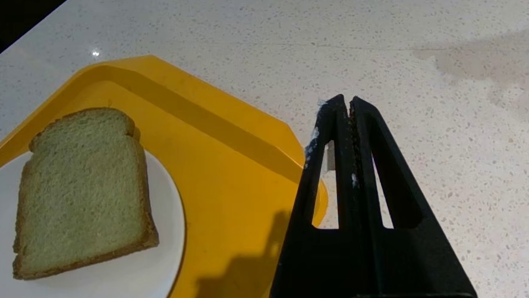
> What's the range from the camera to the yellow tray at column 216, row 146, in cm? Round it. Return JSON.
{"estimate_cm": 38}
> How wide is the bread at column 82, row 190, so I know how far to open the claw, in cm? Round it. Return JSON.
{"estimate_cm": 11}
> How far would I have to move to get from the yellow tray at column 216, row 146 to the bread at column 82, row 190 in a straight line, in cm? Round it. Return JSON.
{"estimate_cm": 12}
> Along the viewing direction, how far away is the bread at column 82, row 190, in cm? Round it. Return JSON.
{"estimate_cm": 33}
